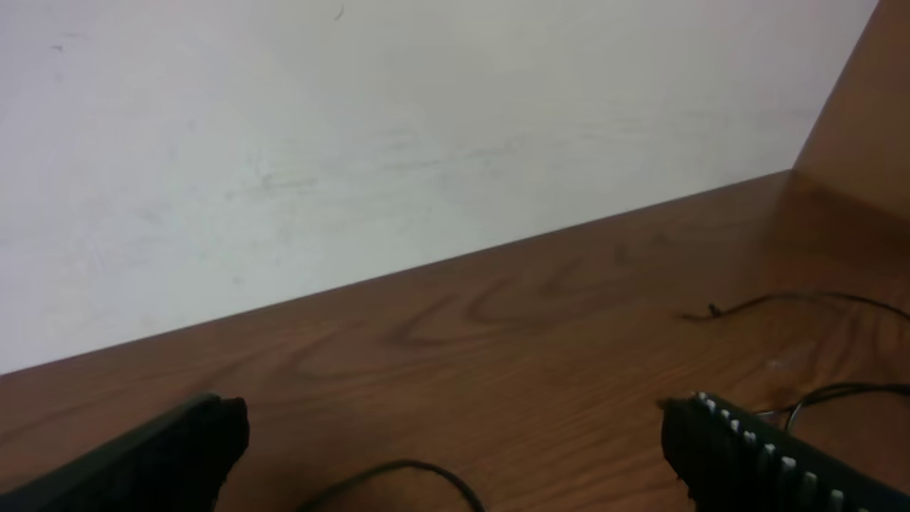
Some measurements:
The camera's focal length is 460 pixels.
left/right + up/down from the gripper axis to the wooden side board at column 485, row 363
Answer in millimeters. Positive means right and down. [28, 238]
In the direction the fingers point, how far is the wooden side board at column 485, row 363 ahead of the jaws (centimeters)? 31.2
